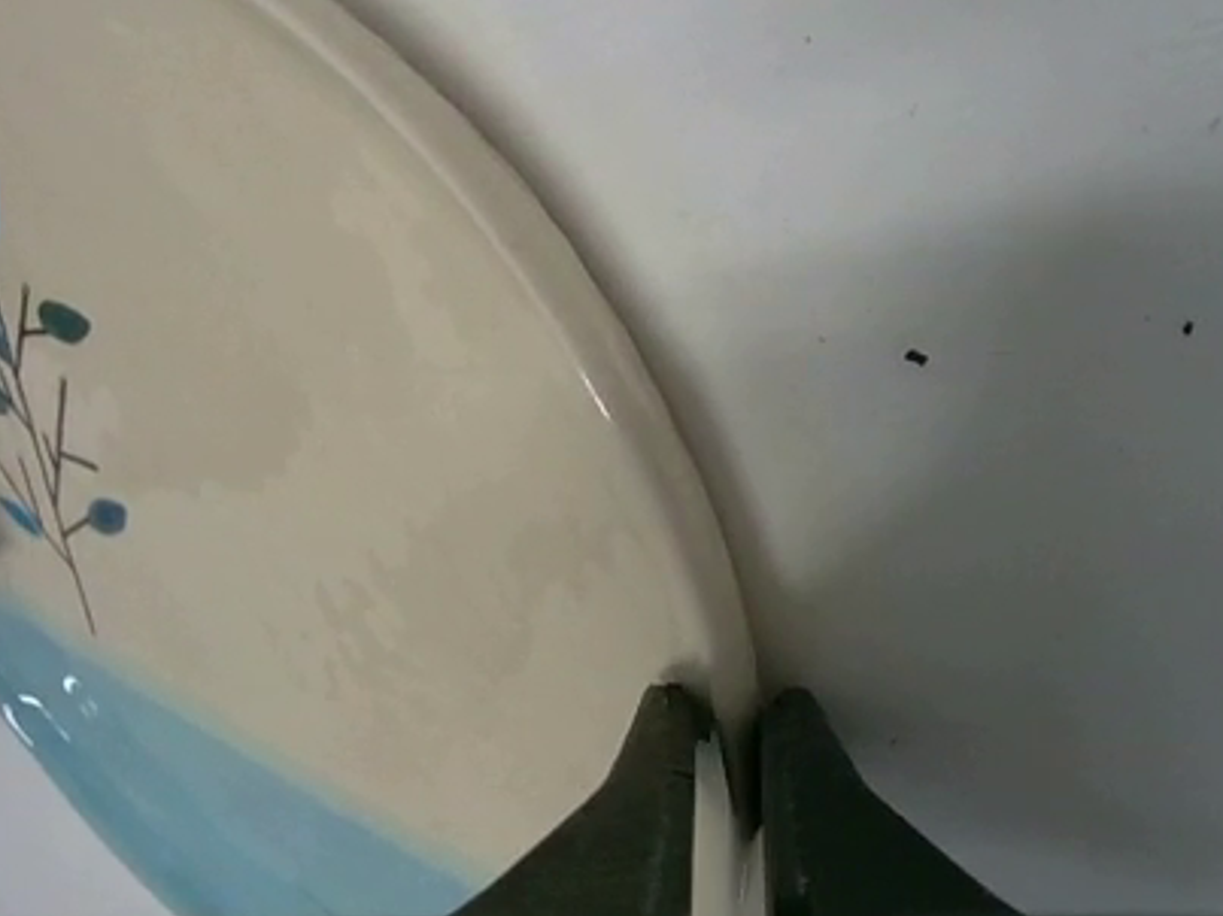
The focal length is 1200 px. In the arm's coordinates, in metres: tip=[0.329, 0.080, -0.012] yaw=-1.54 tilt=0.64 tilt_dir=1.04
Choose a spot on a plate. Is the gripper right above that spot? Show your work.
Plate: pixel (320, 508)
Where the gripper would land: (734, 712)
Gap right in the picture: about -0.063 m
Gap up in the picture: about 0.015 m
Picture right, in the arm's axes = (cos(yaw), sin(yaw)) = (cos(-1.54), sin(-1.54)) = (0.031, -1.000)
Picture up, in the arm's axes = (-sin(yaw), cos(yaw)) = (1.000, 0.031)
Move = gap right * picture right + gap up * picture up = -0.063 * (0.031, -1.000) + 0.015 * (1.000, 0.031) = (0.013, 0.063) m
New position = tip + move = (0.329, 0.080) + (0.013, 0.063) = (0.342, 0.143) m
Distance to move = sqrt(0.013^2 + 0.063^2) = 0.064 m
Lined up (within 0.02 m)? 0.064 >= 0.02, so no
